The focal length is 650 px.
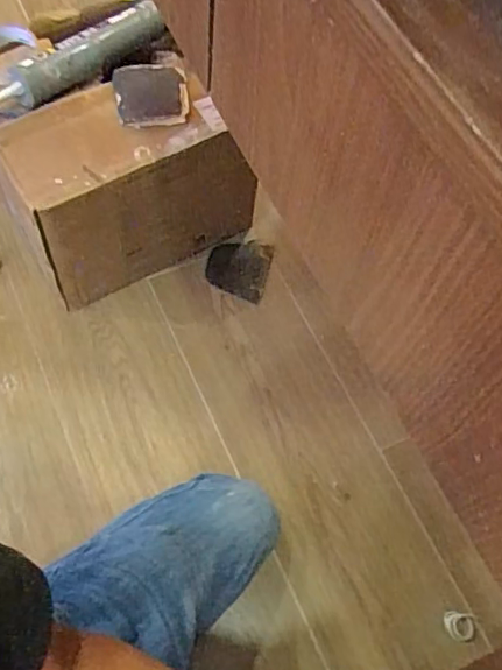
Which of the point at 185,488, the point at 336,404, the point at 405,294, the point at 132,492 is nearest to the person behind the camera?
the point at 405,294

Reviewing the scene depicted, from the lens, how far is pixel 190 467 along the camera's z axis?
89.8 centimetres

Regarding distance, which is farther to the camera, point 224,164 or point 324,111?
point 224,164

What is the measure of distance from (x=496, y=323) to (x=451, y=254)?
3.2cm

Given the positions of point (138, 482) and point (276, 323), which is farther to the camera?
point (276, 323)

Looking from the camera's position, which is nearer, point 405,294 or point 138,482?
point 405,294

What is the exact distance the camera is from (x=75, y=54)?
0.853m

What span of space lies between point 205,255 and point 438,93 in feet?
2.784

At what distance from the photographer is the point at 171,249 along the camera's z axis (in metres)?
0.990

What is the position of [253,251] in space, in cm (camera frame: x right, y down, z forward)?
(0.3, -13.6, 106.3)

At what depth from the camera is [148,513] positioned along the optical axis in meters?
0.702

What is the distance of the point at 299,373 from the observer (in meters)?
0.988

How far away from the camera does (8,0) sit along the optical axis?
136.7cm

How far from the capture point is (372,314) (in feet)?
1.073

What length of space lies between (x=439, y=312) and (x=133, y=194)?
25.38 inches

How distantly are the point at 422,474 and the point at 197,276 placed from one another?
0.450m

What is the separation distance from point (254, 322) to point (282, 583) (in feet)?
1.275

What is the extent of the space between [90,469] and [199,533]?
26.5 cm

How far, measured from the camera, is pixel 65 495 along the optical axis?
874mm

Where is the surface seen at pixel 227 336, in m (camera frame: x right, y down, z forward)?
(-0.037, 0.002, 1.008)

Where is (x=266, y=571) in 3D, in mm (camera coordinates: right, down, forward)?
(19, 307, 838)

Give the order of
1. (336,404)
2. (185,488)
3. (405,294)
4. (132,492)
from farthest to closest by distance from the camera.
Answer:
(336,404)
(132,492)
(185,488)
(405,294)

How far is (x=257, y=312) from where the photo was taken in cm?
102.6
